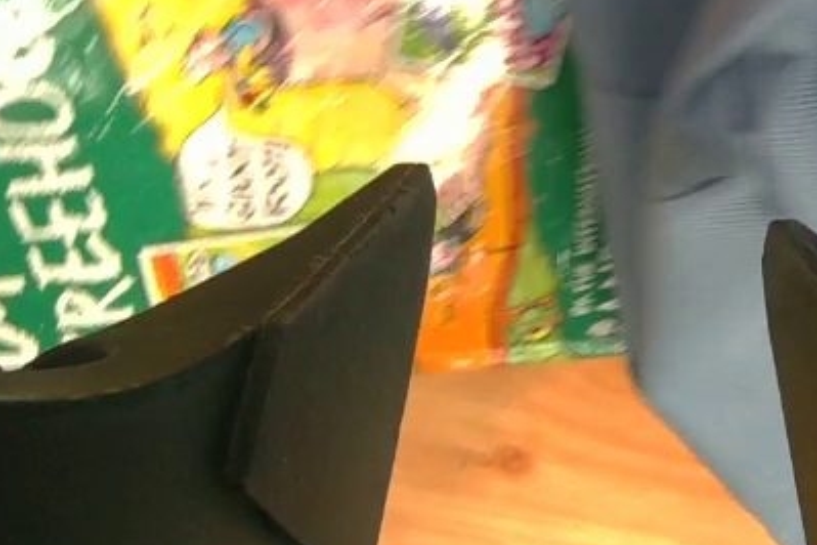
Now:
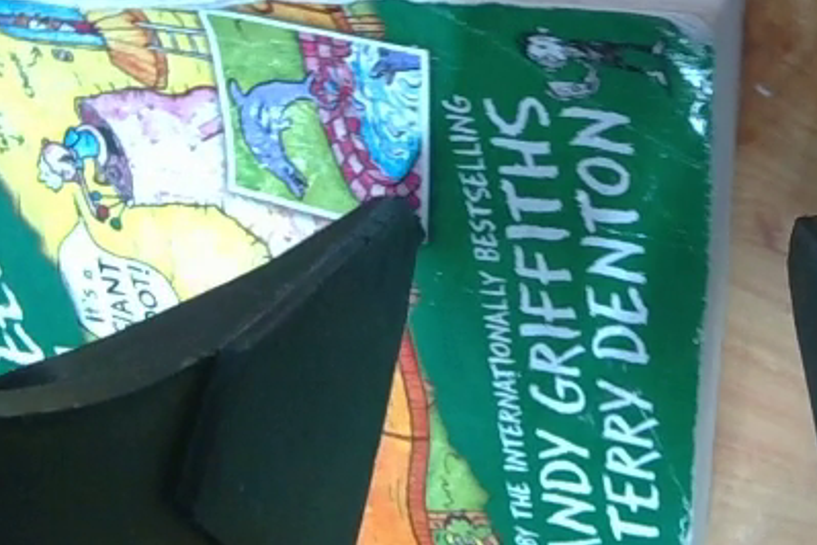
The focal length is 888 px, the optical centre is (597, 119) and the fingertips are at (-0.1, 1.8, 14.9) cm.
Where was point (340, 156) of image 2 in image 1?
[499, 23]
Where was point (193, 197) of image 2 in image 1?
[349, 74]
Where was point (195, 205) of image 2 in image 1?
[349, 81]
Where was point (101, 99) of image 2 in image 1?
out of view
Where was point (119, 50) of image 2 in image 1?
out of view
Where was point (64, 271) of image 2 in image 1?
[182, 165]
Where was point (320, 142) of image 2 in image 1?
[484, 12]
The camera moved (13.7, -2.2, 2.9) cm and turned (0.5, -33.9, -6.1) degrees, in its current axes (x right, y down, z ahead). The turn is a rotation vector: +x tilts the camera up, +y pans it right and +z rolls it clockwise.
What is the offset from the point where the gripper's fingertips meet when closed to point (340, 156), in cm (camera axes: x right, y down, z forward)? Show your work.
In image 1: (499, 23)
Lens distortion: small
With the camera's turn undone = (499, 23) rotated by (-0.5, 33.9, 6.1) degrees = (1073, 40)
Parallax in x = 1073 − 340 = 733 px
Pixels from centre = 1073 − 597 = 476 px
Depth = (focal length × move right − pixels from centre × move ahead) / parallax = (888 × 13.7 − 476 × 2.9) / 733 = (12165.6 − 1380.4) / 733 = 10785.2 / 733 = 14.7 cm
Right of the camera = (x − centre x) × depth / focal length = (340 − 597) × 14.7 / 888 = -4.3 cm
Down from the camera = (y − centre y) × depth / focal length = (156 − 119) × 14.7 / 888 = 0.6 cm
From the fingertips = (right, down, depth) − fingertips = (-4.3, 0.6, 14.7) − (-0.1, 1.8, 14.9) = (-4.2, -1.2, -0.2) cm
Between the fingers? maybe
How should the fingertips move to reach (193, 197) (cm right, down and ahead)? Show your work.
In image 1: (349, 74)
Lens distortion: small
With the camera's turn undone = (349, 74) rotated by (-0.5, 33.9, 6.1) degrees = (896, 84)
Parallax in x = 896 − 193 = 703 px
Pixels from centre = 896 − 597 = 299 px
Depth = (focal length × move right − pixels from centre × move ahead) / parallax = (888 × 13.7 − 299 × 2.9) / 703 = (12165.6 − 867.1) / 703 = 11298.5 / 703 = 16.1 cm
Right of the camera = (x − centre x) × depth / focal length = (193 − 597) × 16.1 / 888 = -7.3 cm
Down from the camera = (y − centre y) × depth / focal length = (197 − 119) × 16.1 / 888 = 1.4 cm
From the fingertips = (right, down, depth) − fingertips = (-7.3, 1.4, 16.1) − (-0.1, 1.8, 14.9) = (-7.2, -0.4, 1.2) cm
Between the fingers? no
